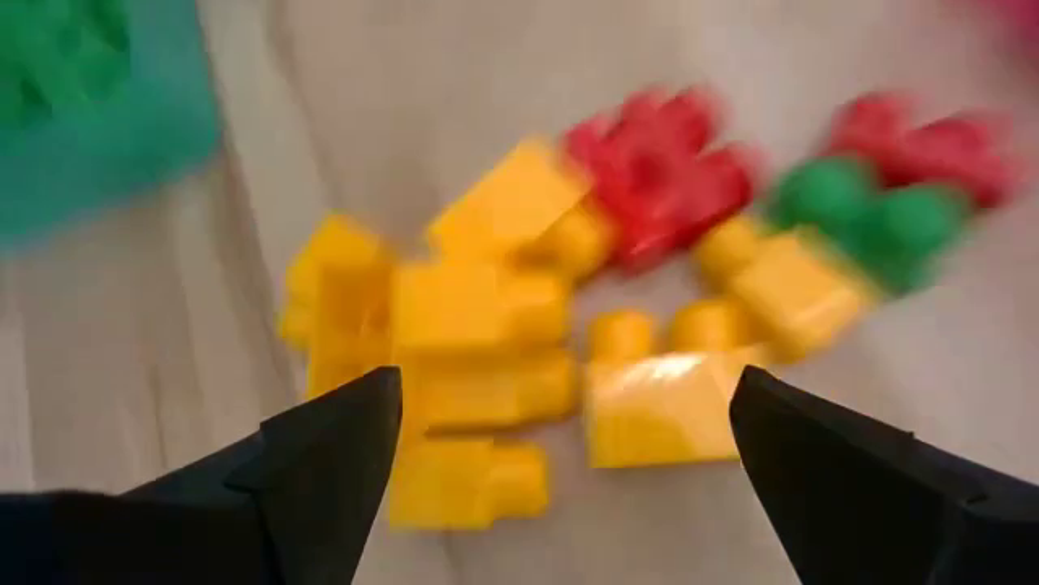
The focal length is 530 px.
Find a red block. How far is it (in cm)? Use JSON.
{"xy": [669, 189], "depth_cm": 21.2}
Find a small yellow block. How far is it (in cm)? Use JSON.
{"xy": [466, 481], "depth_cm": 19.0}
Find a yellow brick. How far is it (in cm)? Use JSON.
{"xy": [492, 226], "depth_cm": 21.9}
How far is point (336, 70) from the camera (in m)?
0.295
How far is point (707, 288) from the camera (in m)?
0.218
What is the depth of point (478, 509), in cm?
18.7
